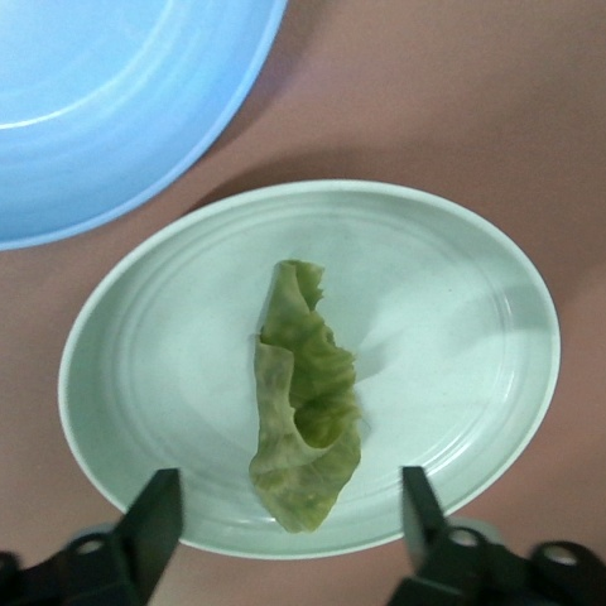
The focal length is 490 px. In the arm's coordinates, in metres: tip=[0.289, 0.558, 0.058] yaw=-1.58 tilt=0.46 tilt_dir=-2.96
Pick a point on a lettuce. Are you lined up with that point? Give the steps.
Lettuce: pixel (303, 398)
Spot straight below the gripper: (289, 426)
Error right in the image ≈ 0.006 m
Error up in the image ≈ 0.004 m
Image right, in the arm's axes = (cos(yaw), sin(yaw)) = (cos(-1.58), sin(-1.58)) = (-0.009, -1.000)
Image up, in the arm's axes = (-sin(yaw), cos(yaw)) = (1.000, -0.009)
Move = error right × image right + error up × image up = 0.006 × (-0.009, -1.000) + 0.004 × (1.000, -0.009) = (0.004, -0.006) m
Goal = tip + move = (0.289, 0.558) + (0.004, -0.006) = (0.293, 0.552) m
Length of the move = √(0.004² + (-0.006)²) = 0.007 m
Lined up (within 0.02 m)? 0.007 < 0.02, so yes
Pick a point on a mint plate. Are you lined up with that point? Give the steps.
Mint plate: pixel (474, 303)
Spot straight below the gripper: (289, 426)
Error right in the image ≈ 0.073 m
Error up in the image ≈ 0.039 m
Image right, in the arm's axes = (cos(yaw), sin(yaw)) = (cos(-1.58), sin(-1.58)) = (-0.009, -1.000)
Image up, in the arm's axes = (-sin(yaw), cos(yaw)) = (1.000, -0.009)
Move = error right × image right + error up × image up = 0.073 × (-0.009, -1.000) + 0.039 × (1.000, -0.009) = (0.038, -0.073) m
Goal = tip + move = (0.289, 0.558) + (0.038, -0.073) = (0.327, 0.485) m
Length of the move = √(0.038² + (-0.073)²) = 0.082 m
Lined up (within 0.02 m)? 0.082 ≥ 0.02, so no
